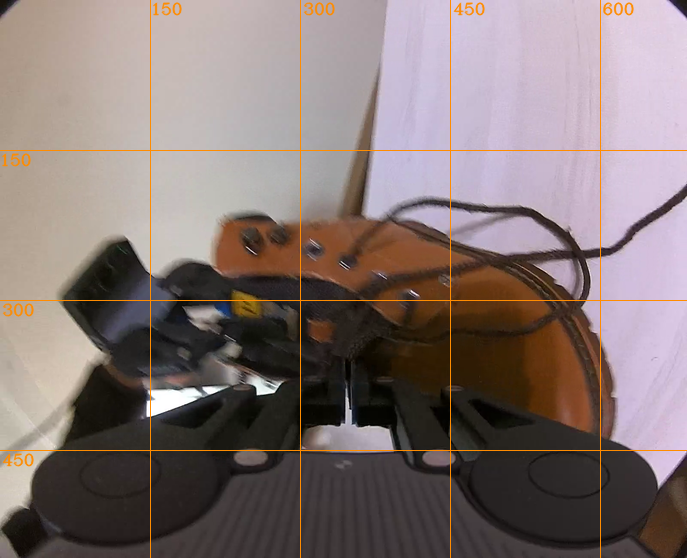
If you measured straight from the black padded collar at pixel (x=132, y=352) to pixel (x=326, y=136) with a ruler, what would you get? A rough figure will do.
1465 millimeters.
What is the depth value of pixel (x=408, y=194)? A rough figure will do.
311 millimeters.
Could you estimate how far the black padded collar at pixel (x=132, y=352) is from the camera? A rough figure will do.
216 millimeters.
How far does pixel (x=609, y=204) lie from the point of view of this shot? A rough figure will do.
133 millimeters.
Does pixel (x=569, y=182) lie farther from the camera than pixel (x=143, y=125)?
No.
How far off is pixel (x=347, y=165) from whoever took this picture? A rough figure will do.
1576 millimeters.
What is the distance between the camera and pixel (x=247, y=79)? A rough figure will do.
1093 millimeters.
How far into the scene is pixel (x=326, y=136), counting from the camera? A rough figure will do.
1429 millimeters.
